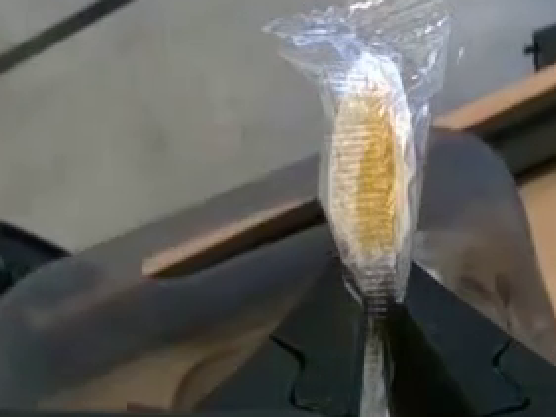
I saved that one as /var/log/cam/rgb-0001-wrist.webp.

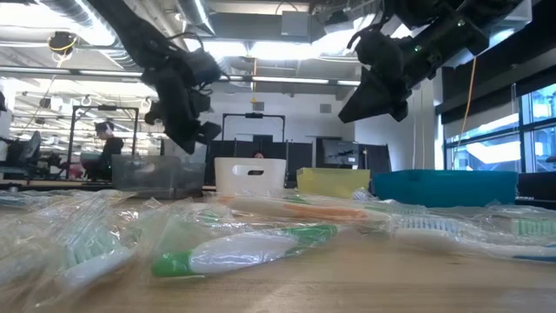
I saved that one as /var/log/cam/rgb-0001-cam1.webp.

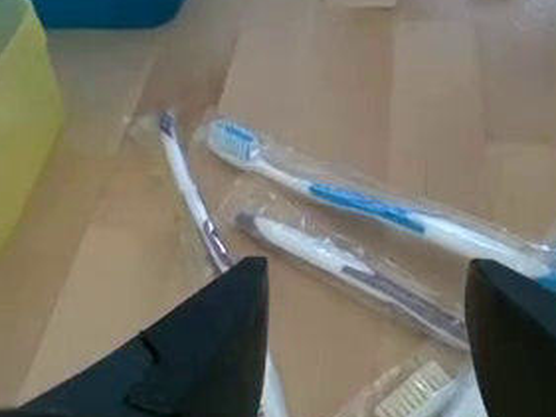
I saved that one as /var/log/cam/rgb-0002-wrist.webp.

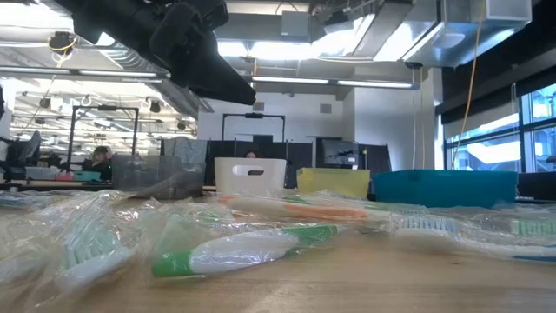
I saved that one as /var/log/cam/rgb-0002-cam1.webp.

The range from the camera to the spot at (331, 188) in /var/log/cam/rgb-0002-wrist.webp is 28.9 centimetres.
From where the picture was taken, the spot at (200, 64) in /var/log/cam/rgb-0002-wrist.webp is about 37.4 centimetres away.
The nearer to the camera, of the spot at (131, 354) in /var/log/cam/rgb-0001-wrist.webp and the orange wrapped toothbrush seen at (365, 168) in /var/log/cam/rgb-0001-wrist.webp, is the orange wrapped toothbrush seen at (365, 168) in /var/log/cam/rgb-0001-wrist.webp.
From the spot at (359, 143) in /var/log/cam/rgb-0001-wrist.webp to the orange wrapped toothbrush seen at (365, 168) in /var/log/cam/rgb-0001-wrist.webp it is 0.4 centimetres.
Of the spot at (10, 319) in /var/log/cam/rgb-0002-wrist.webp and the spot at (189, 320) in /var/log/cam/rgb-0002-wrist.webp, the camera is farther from the spot at (10, 319) in /var/log/cam/rgb-0002-wrist.webp.
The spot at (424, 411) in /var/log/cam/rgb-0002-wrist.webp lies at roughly 22.2 centimetres from the camera.
